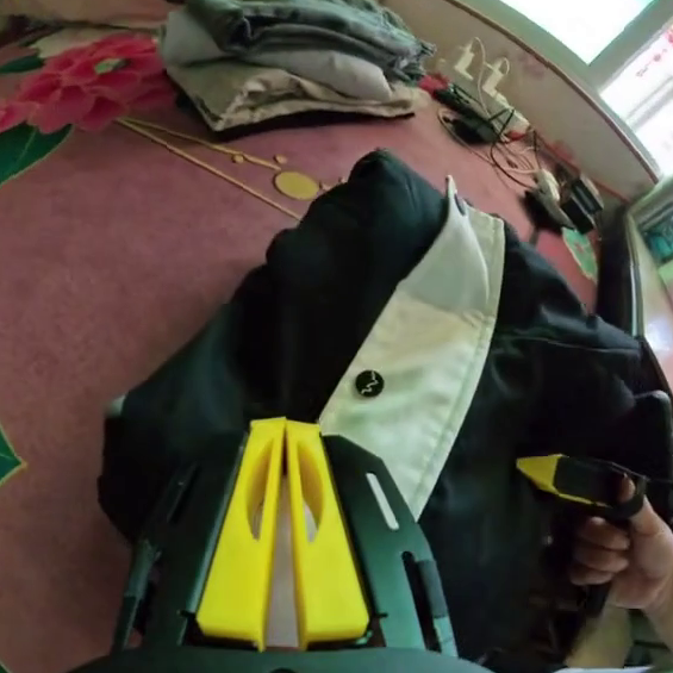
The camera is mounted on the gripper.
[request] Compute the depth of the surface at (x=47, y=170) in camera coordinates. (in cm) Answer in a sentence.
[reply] From the viewpoint of this photo, the surface at (x=47, y=170) is 39.6 centimetres away.
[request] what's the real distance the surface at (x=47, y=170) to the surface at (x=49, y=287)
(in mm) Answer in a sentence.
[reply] In the real scene, the surface at (x=47, y=170) and the surface at (x=49, y=287) are separated by 260 millimetres, point to point.
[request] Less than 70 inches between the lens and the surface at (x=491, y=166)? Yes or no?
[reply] yes
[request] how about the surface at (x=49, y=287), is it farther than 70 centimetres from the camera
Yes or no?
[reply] no
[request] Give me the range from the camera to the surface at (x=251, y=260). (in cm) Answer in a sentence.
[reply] The range from the camera to the surface at (x=251, y=260) is 42.3 centimetres.
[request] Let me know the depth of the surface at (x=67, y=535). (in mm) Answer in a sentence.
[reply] The z-distance from the camera to the surface at (x=67, y=535) is 214 millimetres.
